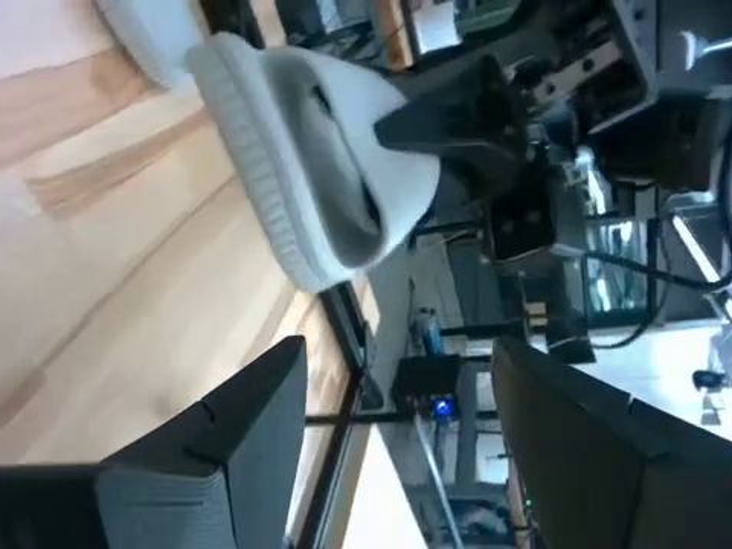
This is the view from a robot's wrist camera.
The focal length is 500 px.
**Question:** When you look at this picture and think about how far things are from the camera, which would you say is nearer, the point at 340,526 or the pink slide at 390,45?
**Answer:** Can't see any pink slide.

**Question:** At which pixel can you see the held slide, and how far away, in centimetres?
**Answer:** 305,168, 18.0 centimeters

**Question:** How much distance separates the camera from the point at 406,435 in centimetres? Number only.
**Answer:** 353.7

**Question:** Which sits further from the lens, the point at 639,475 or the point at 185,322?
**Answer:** point at 185,322

